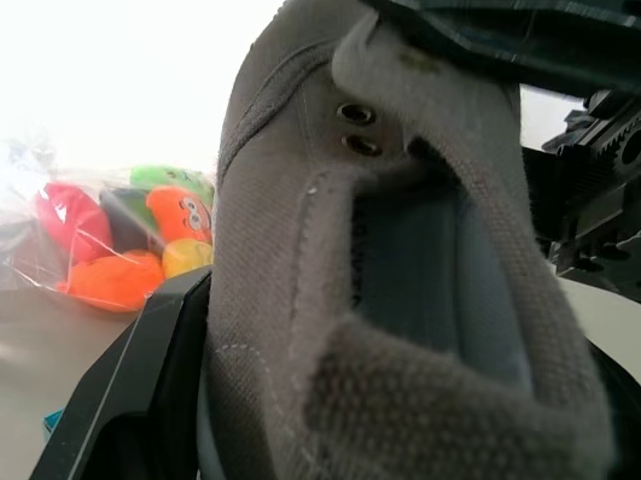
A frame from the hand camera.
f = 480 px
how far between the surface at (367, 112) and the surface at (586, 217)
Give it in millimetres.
64
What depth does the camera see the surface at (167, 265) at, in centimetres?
37.5
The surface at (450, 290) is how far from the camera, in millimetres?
67
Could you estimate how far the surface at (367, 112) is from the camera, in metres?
0.078
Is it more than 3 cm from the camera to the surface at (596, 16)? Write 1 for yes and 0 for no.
1
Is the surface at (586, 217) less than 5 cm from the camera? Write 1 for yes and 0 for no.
0
